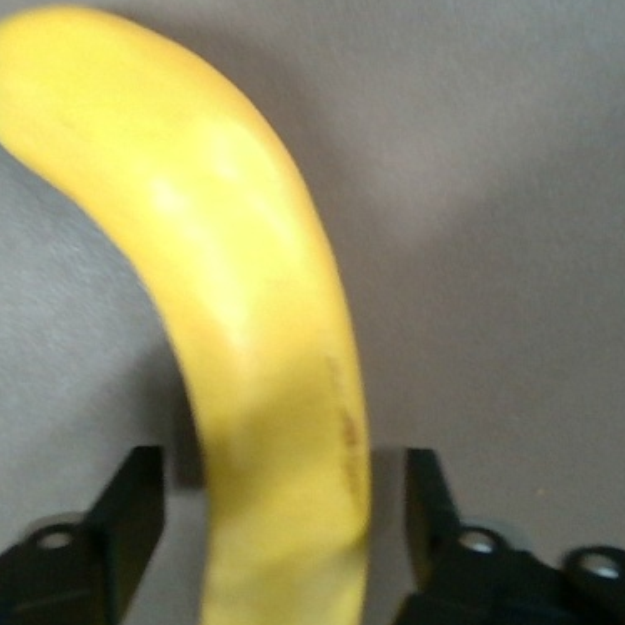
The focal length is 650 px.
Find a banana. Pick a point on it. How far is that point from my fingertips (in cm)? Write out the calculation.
Where the fingertips would meet: pixel (282, 501), depth ≈ 16.4 cm
Banana: pixel (107, 107), depth ≈ 11.6 cm
Ahead = object depth − fingertip depth = 11.6 − 16.4 = -4.8 cm
Right of the fingertips ≈ -2.8 cm
Down from the fingertips ≈ -8.9 cm
Straight-line distance = √(ahead² + right² + down²) = √((-4.8)² + (-2.8)² + (-8.9)²) = 10.5 cm
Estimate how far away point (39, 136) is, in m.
0.12
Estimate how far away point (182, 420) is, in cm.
16.3
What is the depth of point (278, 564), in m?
0.13
